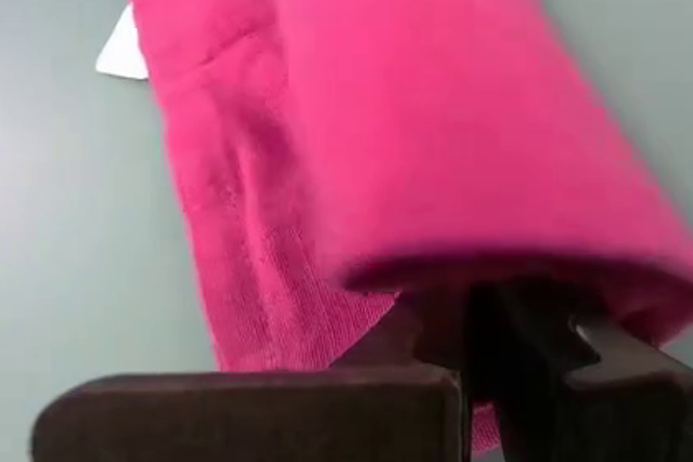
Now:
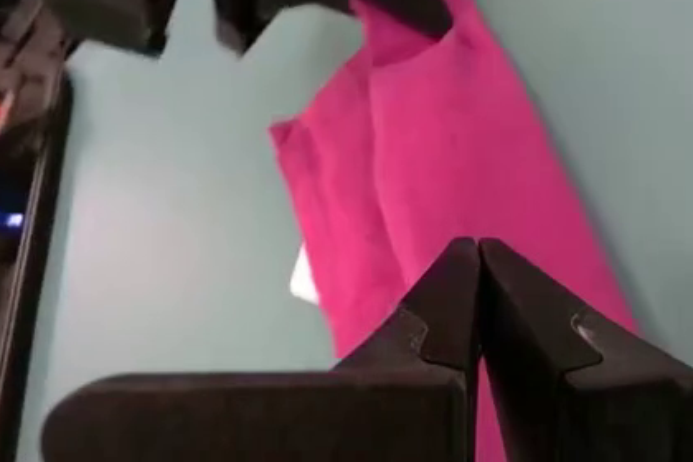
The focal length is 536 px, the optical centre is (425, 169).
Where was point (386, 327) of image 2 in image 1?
on the gripper
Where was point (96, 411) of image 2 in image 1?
on the gripper
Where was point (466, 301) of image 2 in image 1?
on the gripper
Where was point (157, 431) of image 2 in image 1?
on the gripper
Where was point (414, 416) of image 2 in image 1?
on the gripper
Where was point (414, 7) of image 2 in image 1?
moved
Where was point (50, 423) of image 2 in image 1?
on the gripper
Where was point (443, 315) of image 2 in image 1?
on the gripper
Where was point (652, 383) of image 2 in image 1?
on the gripper
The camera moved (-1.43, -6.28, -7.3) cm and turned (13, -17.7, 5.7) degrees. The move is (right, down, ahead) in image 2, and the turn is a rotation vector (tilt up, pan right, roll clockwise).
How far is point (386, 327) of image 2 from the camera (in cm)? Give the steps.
Same point in image 1: it moves with the camera, so can't triangulate
Depth ≈ 6.9 cm
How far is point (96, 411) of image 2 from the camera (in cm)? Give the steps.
Same point in image 1: it moves with the camera, so can't triangulate
Depth ≈ 3.6 cm
